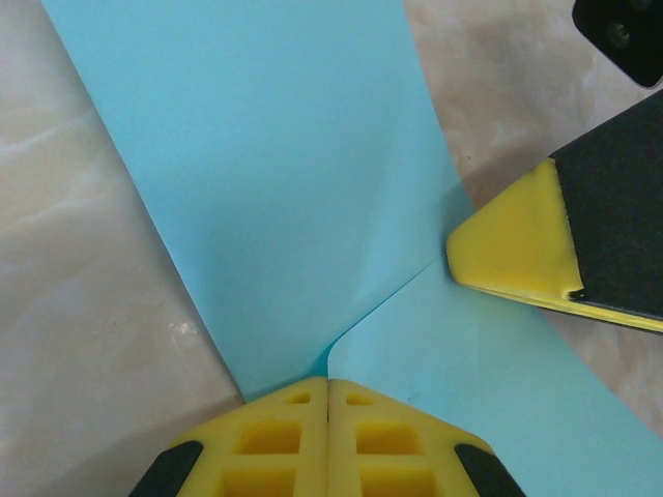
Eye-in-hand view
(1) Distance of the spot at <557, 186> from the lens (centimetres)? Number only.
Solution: 9.6
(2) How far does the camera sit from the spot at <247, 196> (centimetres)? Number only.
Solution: 10.0
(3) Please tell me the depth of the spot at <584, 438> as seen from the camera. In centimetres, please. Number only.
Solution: 14.1
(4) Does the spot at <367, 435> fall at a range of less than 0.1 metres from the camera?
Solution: Yes.
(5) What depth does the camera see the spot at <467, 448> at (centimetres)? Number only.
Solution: 6.3
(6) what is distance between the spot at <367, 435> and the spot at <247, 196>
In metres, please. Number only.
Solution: 0.060
